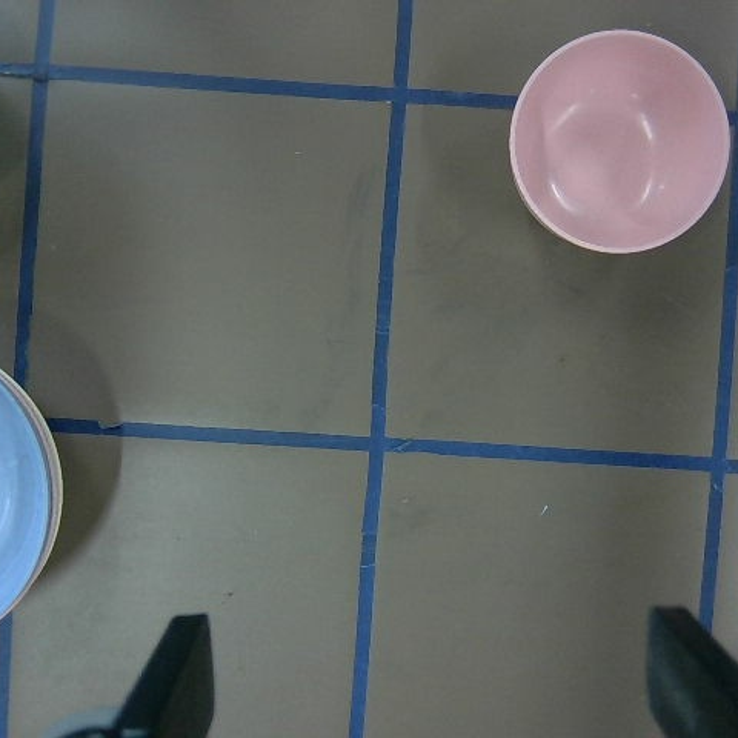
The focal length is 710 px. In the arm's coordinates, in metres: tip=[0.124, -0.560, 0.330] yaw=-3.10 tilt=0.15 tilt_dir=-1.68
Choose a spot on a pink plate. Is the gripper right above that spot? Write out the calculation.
Pink plate: at (620, 139)
Where the gripper would land: (385, 476)
Error right in the image: about 0.162 m
Error up in the image: about 0.223 m
Image right, in the arm's axes = (cos(yaw), sin(yaw)) = (cos(-3.10), sin(-3.10)) = (-0.999, -0.042)
Image up, in the arm's axes = (-sin(yaw), cos(yaw)) = (0.042, -0.999)
Move = error right * image right + error up * image up = 0.162 * (-0.999, -0.042) + 0.223 * (0.042, -0.999) = (-0.152, -0.230) m
New position = tip + move = (0.124, -0.560) + (-0.152, -0.230) = (-0.028, -0.790) m
Distance to move = sqrt((-0.152)^2 + (-0.230)^2) = 0.276 m
Lined up (within 0.02 m)? 0.276 >= 0.02, so no
